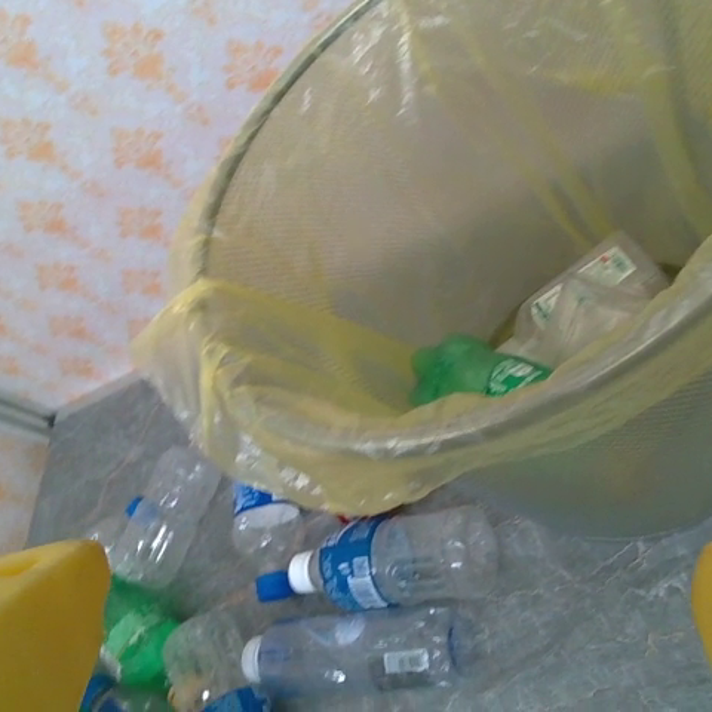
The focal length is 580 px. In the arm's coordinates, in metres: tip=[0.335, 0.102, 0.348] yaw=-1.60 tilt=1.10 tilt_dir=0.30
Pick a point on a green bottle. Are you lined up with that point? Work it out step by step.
Green bottle: pixel (469, 368)
Where the gripper would land, going straight down: (704, 665)
Error right in the picture ~ -0.075 m
Error up in the picture ~ 0.157 m
Picture right, in the arm's axes = (cos(yaw), sin(yaw)) = (cos(-1.60), sin(-1.60)) = (-0.029, -1.000)
Picture up, in the arm's axes = (-sin(yaw), cos(yaw)) = (1.000, -0.029)
Move = error right * picture right + error up * picture up = -0.075 * (-0.029, -1.000) + 0.157 * (1.000, -0.029) = (0.159, 0.070) m
Goal = tip + move = (0.335, 0.102) + (0.159, 0.070) = (0.494, 0.172) m
Distance to move = sqrt(0.159**2 + 0.070**2) = 0.174 m
Lined up (within 0.02 m)? 0.174 >= 0.02, so no
